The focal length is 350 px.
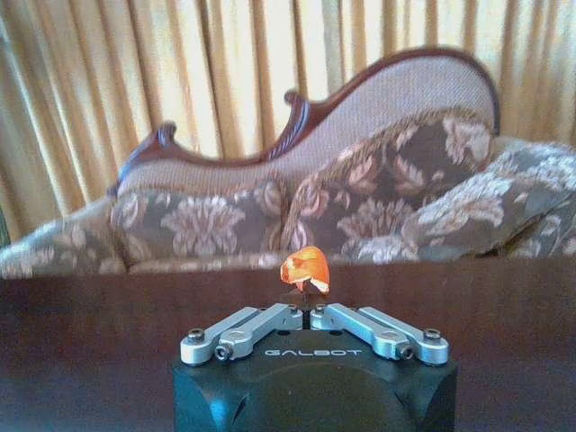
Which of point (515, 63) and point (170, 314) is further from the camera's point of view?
point (515, 63)

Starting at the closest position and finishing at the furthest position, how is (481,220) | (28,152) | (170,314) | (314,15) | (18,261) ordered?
(170,314) → (481,220) → (18,261) → (314,15) → (28,152)

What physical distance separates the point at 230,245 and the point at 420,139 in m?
0.773

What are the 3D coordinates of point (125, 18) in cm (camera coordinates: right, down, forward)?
(-85.5, -108.0, 188.3)

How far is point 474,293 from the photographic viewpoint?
0.296m

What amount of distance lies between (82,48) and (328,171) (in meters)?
1.652

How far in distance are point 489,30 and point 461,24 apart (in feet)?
0.446

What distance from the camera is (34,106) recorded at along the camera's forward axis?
207.4cm

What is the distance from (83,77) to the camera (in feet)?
6.599

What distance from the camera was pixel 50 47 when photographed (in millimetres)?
1961

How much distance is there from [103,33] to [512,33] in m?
2.142

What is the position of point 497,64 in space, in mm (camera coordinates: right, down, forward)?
(1091, -790, 1790)

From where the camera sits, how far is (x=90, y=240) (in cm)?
127.6

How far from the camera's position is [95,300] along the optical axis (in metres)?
0.349

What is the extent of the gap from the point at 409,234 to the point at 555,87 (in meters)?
1.478

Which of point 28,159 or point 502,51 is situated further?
point 28,159

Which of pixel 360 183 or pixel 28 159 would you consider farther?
pixel 28 159

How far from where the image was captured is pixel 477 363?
227 mm

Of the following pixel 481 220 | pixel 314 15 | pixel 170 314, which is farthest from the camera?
pixel 314 15

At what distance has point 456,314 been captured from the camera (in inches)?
10.80

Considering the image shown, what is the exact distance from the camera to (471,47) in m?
1.792

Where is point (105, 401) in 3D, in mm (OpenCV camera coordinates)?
(-117, 120, 228)

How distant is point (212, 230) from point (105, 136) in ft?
4.137
